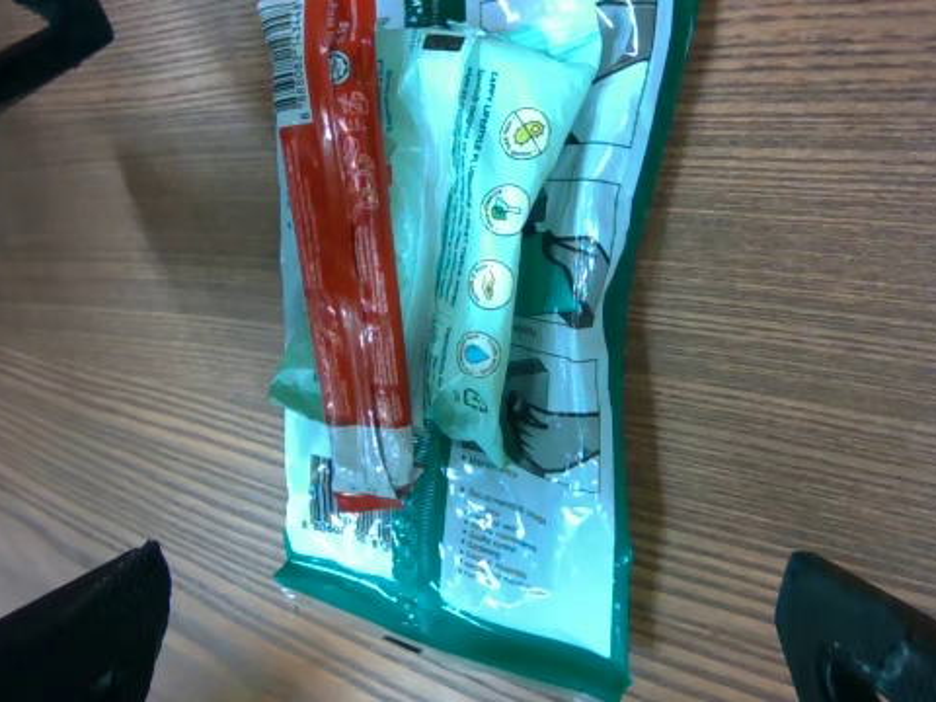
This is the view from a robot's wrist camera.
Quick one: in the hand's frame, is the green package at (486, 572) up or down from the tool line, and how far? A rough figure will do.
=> Go 3in down.
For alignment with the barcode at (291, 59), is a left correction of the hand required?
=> Yes
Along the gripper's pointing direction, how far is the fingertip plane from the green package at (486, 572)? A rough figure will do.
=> Something like 3in.
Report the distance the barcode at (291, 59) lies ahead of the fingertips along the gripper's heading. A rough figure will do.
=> Around 4in to go.
